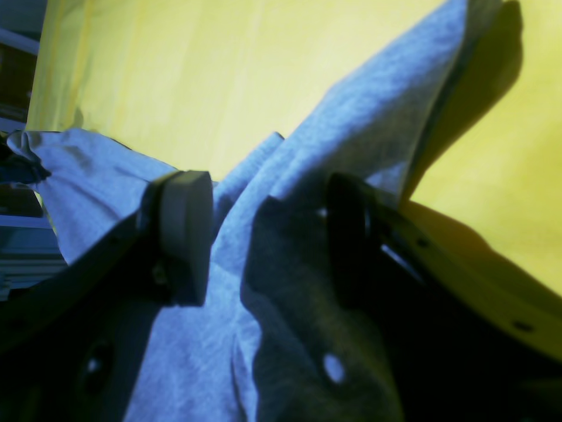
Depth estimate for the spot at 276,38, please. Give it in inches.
Close to 7.6 in.

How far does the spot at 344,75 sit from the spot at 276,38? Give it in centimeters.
Looks like 6.3 cm.

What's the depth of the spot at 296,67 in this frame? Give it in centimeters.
18.0 cm or so.

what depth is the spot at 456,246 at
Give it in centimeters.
Its depth is about 11.7 cm.

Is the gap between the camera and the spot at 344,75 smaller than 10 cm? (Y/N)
N

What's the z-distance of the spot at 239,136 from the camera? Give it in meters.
The spot at 239,136 sits about 0.205 m away.

